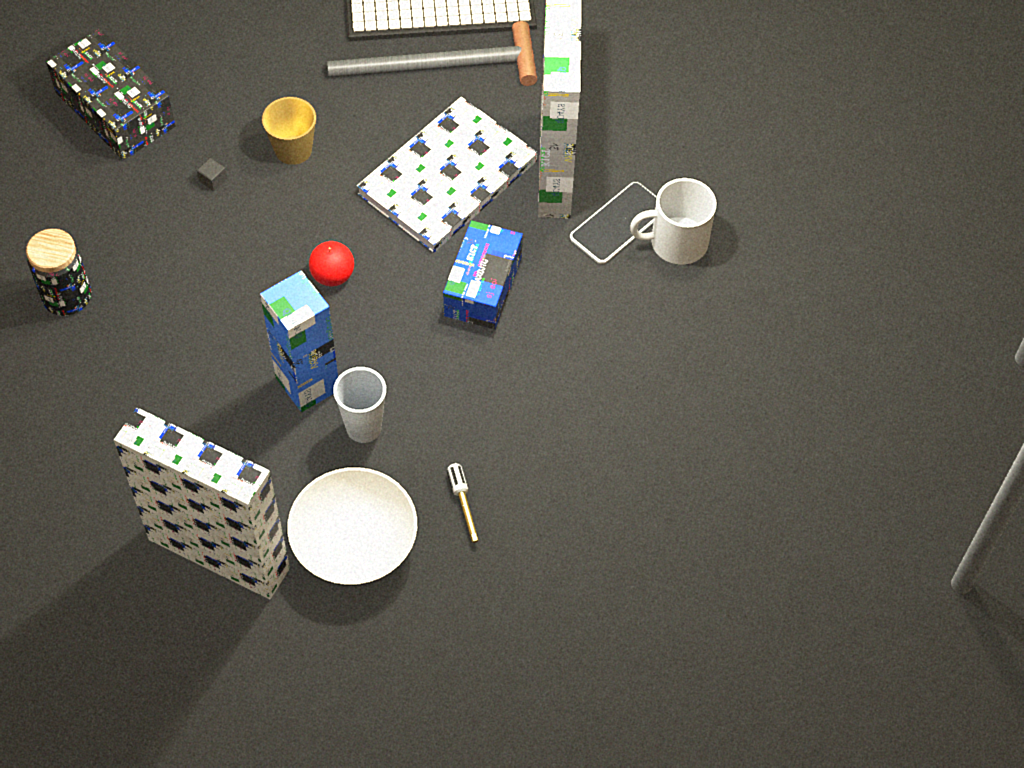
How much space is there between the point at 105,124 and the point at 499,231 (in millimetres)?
621

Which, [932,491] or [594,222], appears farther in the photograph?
[594,222]

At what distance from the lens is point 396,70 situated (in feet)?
9.633

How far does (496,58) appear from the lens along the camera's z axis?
2.941 m

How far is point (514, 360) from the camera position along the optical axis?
8.809ft

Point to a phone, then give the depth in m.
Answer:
[614,223], 2.799 m

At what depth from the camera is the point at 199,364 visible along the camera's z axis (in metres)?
2.674

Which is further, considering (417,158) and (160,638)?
(417,158)

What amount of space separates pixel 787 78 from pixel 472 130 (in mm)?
513

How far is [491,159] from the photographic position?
2838mm

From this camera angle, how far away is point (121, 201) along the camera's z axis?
2.815 m

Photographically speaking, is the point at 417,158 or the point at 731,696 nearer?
the point at 731,696

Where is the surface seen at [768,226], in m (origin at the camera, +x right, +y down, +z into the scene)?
(0.386, -0.237, 2.810)

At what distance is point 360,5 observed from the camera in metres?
2.995

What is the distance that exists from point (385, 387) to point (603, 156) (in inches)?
22.80

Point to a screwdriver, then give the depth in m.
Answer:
(460,491), 2.558 m

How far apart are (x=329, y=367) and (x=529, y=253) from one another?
1.242 feet

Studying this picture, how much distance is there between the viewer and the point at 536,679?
8.009 ft

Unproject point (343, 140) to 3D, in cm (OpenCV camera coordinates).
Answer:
(-25.9, -37.5, 287.9)
